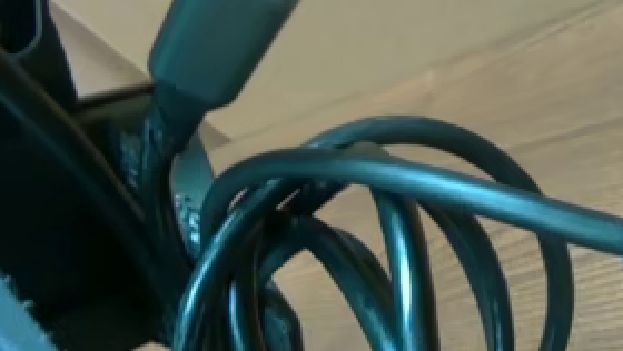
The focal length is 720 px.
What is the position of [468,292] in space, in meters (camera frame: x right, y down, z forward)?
(0.134, 0.100, 0.604)

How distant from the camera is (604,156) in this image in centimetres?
57.6

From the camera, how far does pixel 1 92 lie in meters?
0.170

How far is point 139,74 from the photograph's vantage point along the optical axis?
3.691 ft

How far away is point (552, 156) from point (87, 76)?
758 mm

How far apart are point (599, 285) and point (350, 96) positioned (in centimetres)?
53.6

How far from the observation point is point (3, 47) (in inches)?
7.23

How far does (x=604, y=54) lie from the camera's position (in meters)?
0.650

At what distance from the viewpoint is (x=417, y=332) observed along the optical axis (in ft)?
0.293

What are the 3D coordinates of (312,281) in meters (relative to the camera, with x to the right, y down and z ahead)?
(0.005, 0.114, 0.798)

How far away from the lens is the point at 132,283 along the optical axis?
0.210 meters

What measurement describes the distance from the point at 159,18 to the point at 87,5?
10.4 centimetres

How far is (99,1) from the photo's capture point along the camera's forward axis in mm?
1012

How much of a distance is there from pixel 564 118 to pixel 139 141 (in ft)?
1.728

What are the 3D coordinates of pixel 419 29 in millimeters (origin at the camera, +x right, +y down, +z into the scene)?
(127, -170, 829)

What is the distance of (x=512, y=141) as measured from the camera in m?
0.677

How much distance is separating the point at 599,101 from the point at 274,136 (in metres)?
0.565
